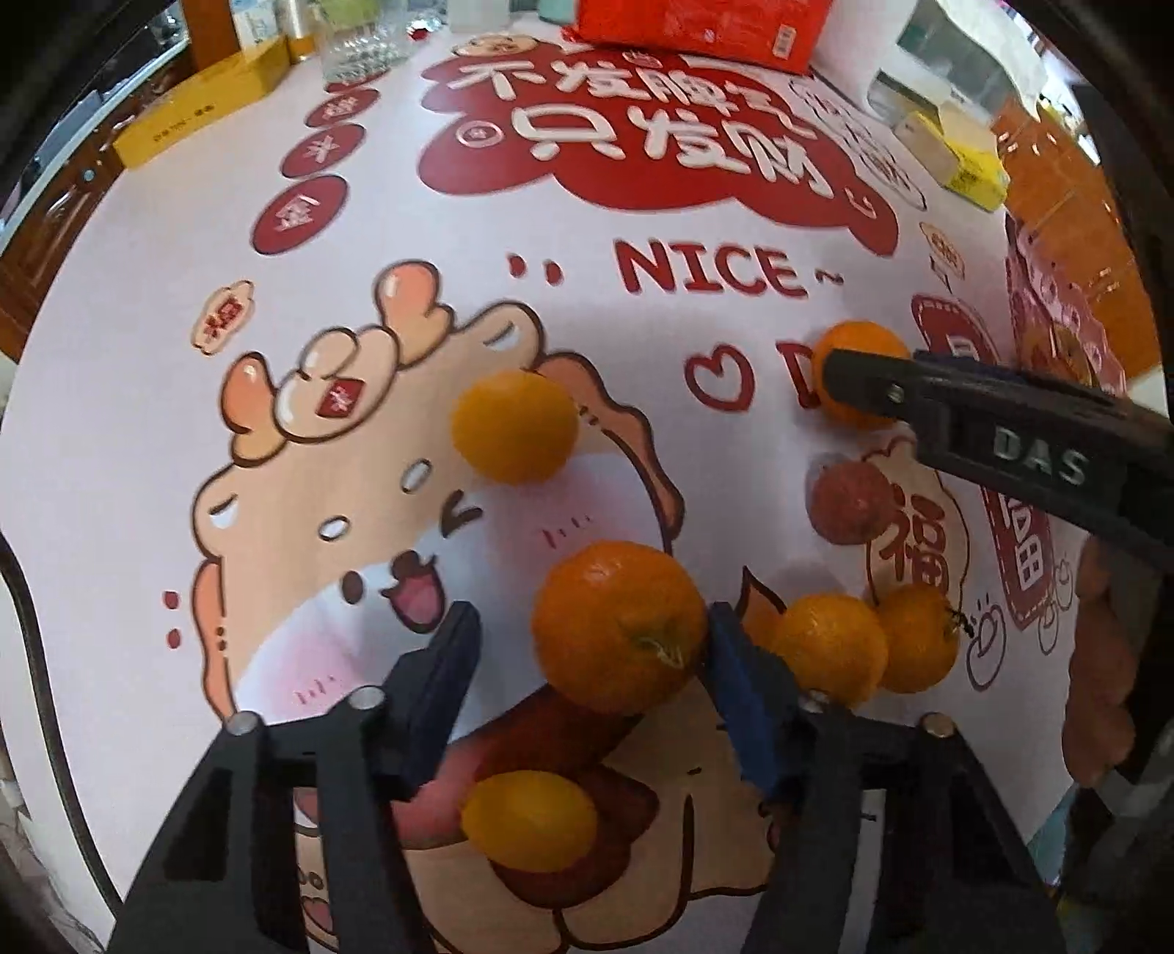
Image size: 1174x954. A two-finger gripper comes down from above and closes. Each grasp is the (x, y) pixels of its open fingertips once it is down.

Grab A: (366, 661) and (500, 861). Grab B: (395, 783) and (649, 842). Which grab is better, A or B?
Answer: B

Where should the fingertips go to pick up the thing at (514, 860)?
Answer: [[429, 801], [630, 800]]

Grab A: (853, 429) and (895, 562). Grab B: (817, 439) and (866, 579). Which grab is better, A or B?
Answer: B

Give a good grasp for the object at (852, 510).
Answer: [[814, 445], [858, 578]]

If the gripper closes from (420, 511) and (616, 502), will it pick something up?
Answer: No

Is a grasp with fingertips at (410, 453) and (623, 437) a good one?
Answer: Yes

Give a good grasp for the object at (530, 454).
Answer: [[422, 448], [611, 442]]

